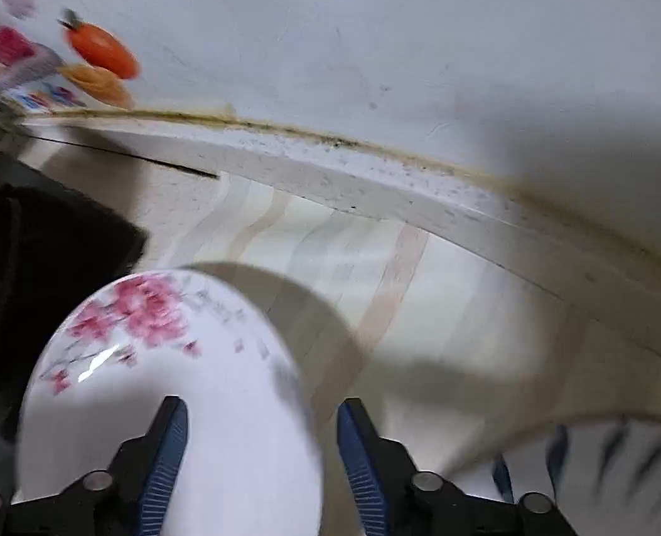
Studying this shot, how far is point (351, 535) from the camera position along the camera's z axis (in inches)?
5.05

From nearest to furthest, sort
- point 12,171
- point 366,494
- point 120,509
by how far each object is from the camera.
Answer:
point 120,509 → point 366,494 → point 12,171

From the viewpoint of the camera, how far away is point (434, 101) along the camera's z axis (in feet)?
0.38

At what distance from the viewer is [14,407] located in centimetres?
21.2

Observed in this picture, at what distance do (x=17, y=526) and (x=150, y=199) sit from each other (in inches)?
9.19

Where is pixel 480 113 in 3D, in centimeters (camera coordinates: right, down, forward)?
(4.9, -4.9, 10.9)

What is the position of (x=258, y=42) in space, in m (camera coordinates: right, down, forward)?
(-0.023, -0.087, 0.128)

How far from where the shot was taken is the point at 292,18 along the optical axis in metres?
0.11

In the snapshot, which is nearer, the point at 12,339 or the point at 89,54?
the point at 89,54

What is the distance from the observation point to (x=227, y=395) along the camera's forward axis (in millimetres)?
163

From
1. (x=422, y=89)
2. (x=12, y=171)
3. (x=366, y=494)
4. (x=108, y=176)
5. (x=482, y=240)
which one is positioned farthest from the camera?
(x=12, y=171)

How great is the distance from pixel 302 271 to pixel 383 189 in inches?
2.15

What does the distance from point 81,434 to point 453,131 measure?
247 millimetres

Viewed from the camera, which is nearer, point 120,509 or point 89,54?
point 120,509

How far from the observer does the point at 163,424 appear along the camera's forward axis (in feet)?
0.30

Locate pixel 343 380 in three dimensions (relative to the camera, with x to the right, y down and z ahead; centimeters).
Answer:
(0.6, 4.7, 15.7)

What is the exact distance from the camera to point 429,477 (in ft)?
0.26

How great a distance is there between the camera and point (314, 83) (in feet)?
0.46

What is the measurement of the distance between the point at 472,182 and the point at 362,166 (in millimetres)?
47

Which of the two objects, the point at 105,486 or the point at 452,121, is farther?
the point at 452,121

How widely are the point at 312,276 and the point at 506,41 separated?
5.13 inches

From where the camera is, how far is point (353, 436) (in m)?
0.10

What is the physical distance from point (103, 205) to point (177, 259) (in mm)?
113
